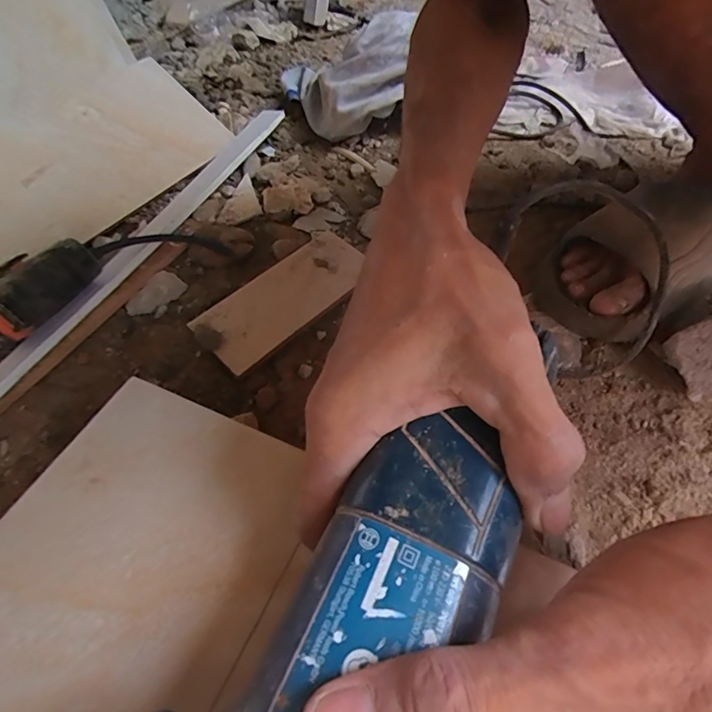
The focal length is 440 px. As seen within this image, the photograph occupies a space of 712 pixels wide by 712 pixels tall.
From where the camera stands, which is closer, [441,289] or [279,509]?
[441,289]

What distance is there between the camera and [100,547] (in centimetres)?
21.6

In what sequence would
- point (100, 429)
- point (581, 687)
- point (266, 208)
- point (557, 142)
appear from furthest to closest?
point (557, 142), point (266, 208), point (100, 429), point (581, 687)

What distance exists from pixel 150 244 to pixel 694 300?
0.504m

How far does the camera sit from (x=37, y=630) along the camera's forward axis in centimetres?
19.5

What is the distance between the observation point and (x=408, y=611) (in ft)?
0.410

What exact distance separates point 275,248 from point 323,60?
0.533 meters

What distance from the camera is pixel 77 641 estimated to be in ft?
0.632

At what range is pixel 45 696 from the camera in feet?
0.590

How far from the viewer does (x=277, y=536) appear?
0.213 m

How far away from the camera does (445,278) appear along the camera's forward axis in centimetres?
16.0

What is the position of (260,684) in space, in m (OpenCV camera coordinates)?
(-0.026, 0.090, 0.121)

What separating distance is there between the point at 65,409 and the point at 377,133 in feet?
1.690

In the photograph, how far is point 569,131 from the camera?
0.624 metres

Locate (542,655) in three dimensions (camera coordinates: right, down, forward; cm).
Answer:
(4.3, 7.0, 10.3)

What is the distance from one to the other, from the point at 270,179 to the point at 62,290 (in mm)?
263

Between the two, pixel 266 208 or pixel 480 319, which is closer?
pixel 480 319

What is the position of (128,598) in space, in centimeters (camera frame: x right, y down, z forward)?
(-10.4, 11.1, 20.2)

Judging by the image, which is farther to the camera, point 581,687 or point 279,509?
point 279,509

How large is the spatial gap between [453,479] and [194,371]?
282 mm

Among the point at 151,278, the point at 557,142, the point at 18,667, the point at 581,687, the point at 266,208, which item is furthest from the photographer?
the point at 557,142

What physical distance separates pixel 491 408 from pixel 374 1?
1.192 meters

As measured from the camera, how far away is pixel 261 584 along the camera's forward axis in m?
0.201
